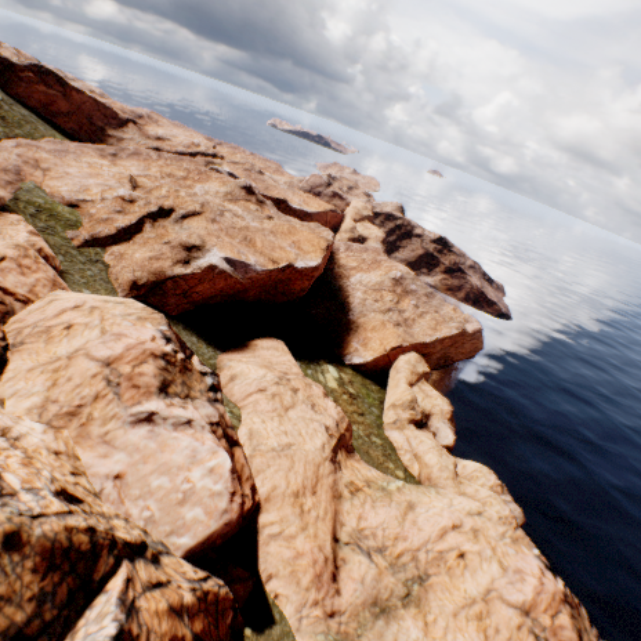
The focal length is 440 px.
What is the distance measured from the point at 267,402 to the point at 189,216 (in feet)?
83.5

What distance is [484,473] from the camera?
45.3 meters

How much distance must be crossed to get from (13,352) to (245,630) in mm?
17602

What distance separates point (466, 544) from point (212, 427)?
53.2 ft

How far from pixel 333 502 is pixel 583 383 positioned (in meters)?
68.4

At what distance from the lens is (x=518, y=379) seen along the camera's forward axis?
236 ft

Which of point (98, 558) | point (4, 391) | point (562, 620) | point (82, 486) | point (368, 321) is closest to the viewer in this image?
point (98, 558)

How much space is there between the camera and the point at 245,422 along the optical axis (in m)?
29.7

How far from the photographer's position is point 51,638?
1135 cm

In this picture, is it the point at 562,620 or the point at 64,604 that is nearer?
the point at 64,604

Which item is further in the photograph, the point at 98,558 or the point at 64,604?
the point at 98,558

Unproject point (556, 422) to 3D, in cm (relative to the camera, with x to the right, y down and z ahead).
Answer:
(3187, 1372, 6449)

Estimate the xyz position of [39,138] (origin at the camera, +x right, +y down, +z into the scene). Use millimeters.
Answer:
(-35888, -23149, 52251)

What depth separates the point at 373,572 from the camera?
25371 mm

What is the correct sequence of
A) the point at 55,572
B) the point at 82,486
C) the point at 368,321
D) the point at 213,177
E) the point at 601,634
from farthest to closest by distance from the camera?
the point at 213,177 → the point at 368,321 → the point at 601,634 → the point at 82,486 → the point at 55,572

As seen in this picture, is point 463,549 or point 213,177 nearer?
point 463,549

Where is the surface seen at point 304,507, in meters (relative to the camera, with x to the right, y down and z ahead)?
(-1.04, 10.61, 25.79)

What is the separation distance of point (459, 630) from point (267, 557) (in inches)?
410

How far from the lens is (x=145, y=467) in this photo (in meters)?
20.1

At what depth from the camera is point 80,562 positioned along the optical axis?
1271 centimetres

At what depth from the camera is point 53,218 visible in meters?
37.2

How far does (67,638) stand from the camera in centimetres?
1170

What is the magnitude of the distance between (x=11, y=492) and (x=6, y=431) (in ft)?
23.2
